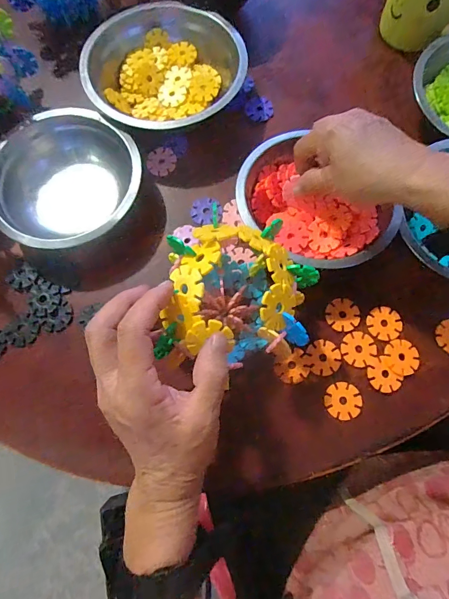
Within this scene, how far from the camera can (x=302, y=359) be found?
32.8 centimetres

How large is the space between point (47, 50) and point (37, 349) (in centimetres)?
36.3

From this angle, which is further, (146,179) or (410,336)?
(146,179)

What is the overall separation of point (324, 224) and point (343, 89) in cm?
19.3

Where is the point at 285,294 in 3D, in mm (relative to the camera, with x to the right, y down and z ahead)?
(41, -4, 248)

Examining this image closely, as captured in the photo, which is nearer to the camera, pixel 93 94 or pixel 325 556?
pixel 325 556

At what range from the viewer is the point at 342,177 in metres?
0.28

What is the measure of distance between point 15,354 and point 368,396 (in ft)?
1.05

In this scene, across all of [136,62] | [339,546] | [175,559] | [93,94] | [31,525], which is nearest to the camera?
[175,559]

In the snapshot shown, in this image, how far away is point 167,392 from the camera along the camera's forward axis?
22.1 centimetres

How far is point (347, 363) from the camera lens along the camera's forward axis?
330 mm

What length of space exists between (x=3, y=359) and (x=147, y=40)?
36.8 centimetres

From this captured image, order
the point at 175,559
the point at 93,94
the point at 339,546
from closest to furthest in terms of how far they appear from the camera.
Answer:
the point at 175,559, the point at 339,546, the point at 93,94

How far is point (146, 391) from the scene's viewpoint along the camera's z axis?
0.683 ft

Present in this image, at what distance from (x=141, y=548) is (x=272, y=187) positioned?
30.6cm

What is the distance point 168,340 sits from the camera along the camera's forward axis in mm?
256

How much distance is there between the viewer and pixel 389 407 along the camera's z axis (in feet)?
1.05

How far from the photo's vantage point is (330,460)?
0.31 metres

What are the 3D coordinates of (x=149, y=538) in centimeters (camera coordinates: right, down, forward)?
(-4.5, 14.5, 22.1)

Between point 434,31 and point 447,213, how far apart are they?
29.0 cm

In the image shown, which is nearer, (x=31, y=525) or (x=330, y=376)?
(x=330, y=376)

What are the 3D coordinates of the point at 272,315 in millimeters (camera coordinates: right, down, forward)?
(32, 11, 243)

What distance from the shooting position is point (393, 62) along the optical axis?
1.362 feet
